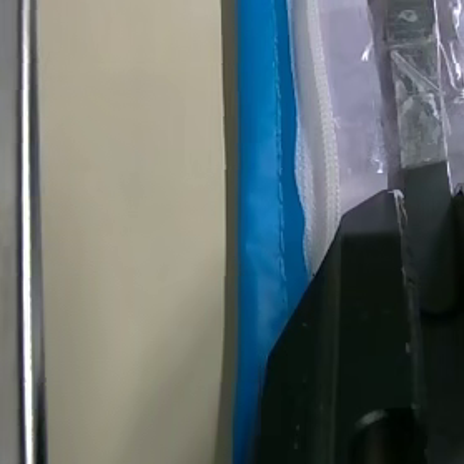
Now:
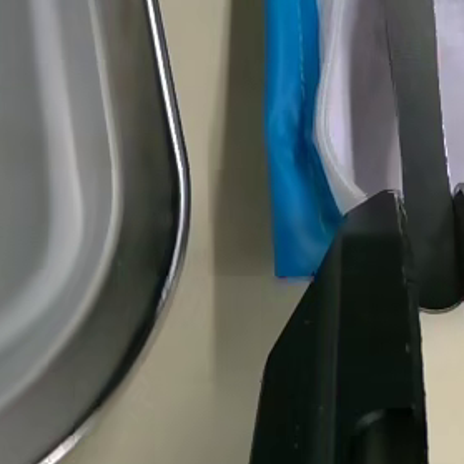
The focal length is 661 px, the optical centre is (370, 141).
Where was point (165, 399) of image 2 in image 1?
out of view
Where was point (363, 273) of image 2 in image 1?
on the gripper
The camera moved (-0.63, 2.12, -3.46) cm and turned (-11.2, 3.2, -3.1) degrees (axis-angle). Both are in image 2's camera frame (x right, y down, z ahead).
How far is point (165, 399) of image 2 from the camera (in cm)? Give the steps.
Same point in image 1: out of view, so can't triangulate
Depth: about 12.1 cm
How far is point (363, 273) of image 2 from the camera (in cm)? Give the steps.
Same point in image 1: it moves with the camera, so can't triangulate
Depth: about 7.4 cm
